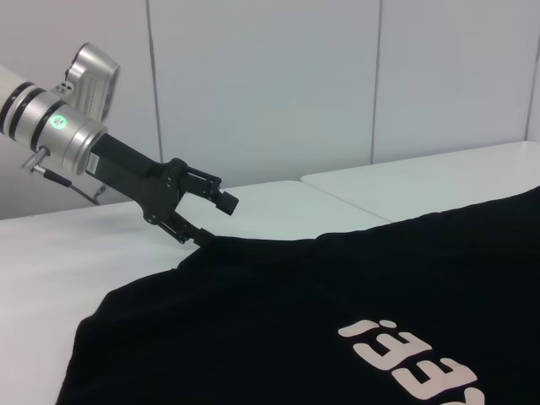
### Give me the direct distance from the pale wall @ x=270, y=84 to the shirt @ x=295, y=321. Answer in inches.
20.9

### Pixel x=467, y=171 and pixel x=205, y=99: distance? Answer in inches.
18.4

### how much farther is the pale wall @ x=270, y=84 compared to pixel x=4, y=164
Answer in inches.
4.7

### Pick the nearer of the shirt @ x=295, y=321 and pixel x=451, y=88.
shirt @ x=295, y=321

